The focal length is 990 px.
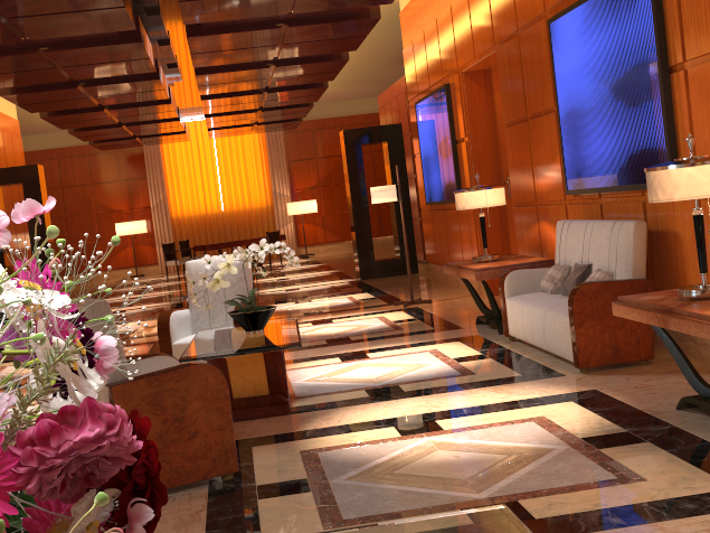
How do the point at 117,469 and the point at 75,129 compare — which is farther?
the point at 75,129

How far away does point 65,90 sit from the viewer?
44.1ft

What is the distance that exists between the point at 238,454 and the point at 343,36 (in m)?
7.58

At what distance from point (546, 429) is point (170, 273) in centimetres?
2212

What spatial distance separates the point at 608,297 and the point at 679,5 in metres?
1.85

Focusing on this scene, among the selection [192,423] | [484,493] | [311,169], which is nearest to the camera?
[484,493]

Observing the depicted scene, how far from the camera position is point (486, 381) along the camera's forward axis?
659cm

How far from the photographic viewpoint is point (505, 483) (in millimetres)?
4287

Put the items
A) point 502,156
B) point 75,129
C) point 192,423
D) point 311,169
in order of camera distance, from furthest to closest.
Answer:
point 311,169, point 75,129, point 502,156, point 192,423

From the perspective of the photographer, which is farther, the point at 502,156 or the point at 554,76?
the point at 502,156

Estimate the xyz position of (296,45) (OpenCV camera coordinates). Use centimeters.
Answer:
(-72, -271, 1213)

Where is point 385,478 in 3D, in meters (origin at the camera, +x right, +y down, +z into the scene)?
(0.14, 0.97, 4.56)

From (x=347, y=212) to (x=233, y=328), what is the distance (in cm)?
2103

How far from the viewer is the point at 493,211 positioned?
38.3 ft

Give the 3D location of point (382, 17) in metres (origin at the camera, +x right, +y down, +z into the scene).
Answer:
(0.45, -3.99, 15.87)

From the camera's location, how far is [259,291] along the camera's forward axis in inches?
652

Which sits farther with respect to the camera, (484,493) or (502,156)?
(502,156)

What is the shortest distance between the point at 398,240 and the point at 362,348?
25.7 ft

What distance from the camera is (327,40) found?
12.1m

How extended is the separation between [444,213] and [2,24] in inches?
250

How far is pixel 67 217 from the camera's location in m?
27.0

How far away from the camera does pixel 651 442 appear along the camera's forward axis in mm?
4662

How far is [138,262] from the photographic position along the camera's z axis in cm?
2728
